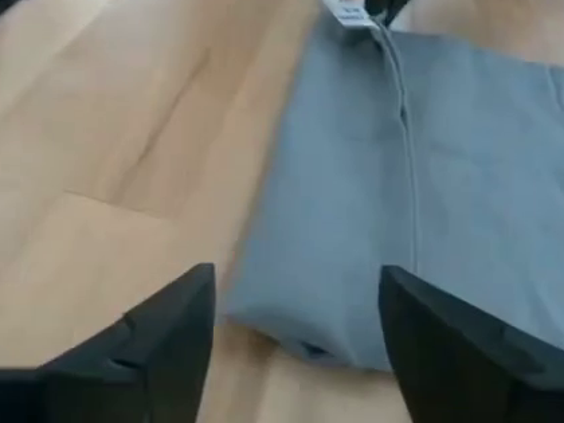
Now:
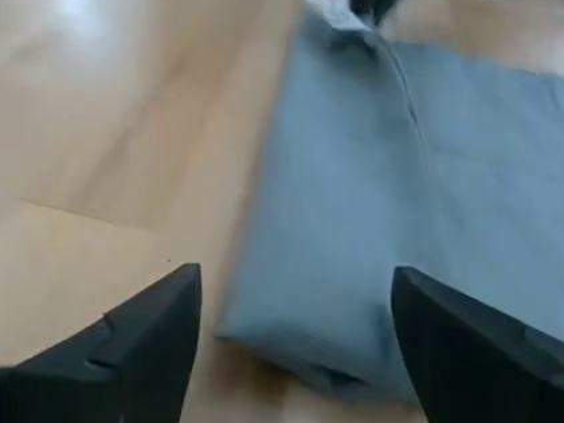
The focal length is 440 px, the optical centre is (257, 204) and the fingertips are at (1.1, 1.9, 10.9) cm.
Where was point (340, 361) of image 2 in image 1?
[315, 336]
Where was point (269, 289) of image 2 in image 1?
[267, 275]
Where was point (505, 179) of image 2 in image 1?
[489, 176]
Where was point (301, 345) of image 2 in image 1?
[286, 322]
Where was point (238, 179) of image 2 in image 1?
[250, 174]
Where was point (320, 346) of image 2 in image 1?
[301, 324]
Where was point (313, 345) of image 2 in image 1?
[295, 323]
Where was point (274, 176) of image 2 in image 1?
[281, 173]
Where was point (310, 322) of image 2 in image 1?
[296, 305]
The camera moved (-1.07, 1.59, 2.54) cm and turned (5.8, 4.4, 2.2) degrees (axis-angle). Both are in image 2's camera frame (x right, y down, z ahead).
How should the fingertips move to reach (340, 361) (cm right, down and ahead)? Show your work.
In image 1: (315, 336)
Lens distortion: small
With the camera's turn undone = (315, 336) rotated by (-5.8, -4.4, -2.2) degrees = (288, 383)
Disparity in x = 288 - 340 = -52 px
Pixels from centre = 288 - 257 = 31 px
Depth = (focal length * move right - pixels from centre * move ahead) / disparity = (440 * (-1.07) - 31 * 2.54) / (-52) = (-470.8 - 78.74) / (-52) = -549.54 / (-52) = 10.6 cm
Right of the camera = (x - centre x) * depth / focal length = (340 - 257) * 10.6 / 440 = 2.0 cm
Down from the camera = (y - centre y) * depth / focal length = (361 - 204) * 10.6 / 440 = 3.8 cm
From the fingertips = (right, down, depth) - fingertips = (2.0, 3.8, 10.6) - (1.1, 1.9, 10.9) = (0.9, 1.9, -0.3) cm
Would closing now pinch that exact spot? maybe
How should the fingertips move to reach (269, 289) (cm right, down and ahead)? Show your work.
In image 1: (267, 275)
Lens distortion: small
With the camera's turn undone = (267, 275) rotated by (-5.8, -4.4, -2.2) degrees = (237, 322)
Disparity in y = 322 - 289 = 33 px
Pixels from centre = 322 - 204 = 118 px
Depth = (focal length * move down - pixels from centre * move ahead) / disparity = (440 * 1.59 - 118 * 2.54) / 33 = (699.6 - 299.72) / 33 = 399.88 / 33 = 12.1 cm
Right of the camera = (x - centre x) * depth / focal length = (269 - 257) * 12.1 / 440 = 0.3 cm
Down from the camera = (y - centre y) * depth / focal length = (289 - 204) * 12.1 / 440 = 2.3 cm
From the fingertips = (right, down, depth) - fingertips = (0.3, 2.3, 12.1) - (1.1, 1.9, 10.9) = (-0.8, 0.4, 1.2) cm
Would closing now pinch that exact spot? maybe
